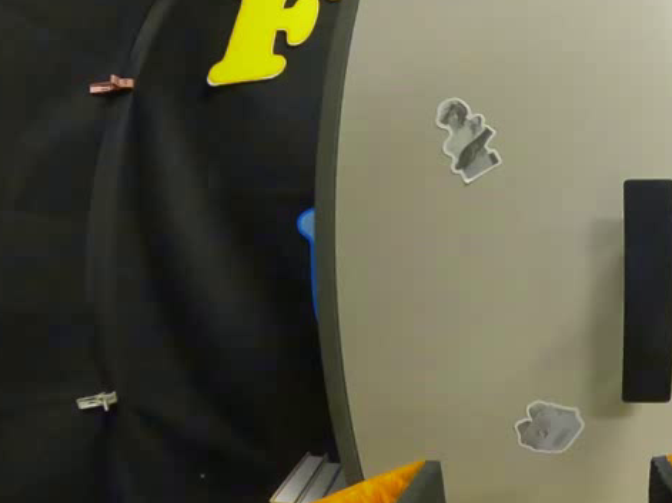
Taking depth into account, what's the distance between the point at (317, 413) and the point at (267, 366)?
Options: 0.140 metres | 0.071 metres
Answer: 0.140 metres
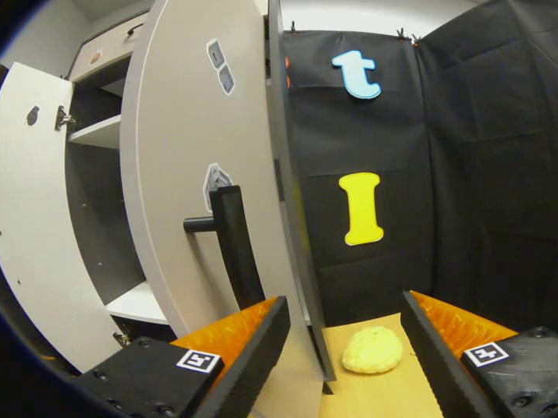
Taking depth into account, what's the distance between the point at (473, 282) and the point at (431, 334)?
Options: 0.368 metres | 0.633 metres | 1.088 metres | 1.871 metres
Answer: 1.088 metres
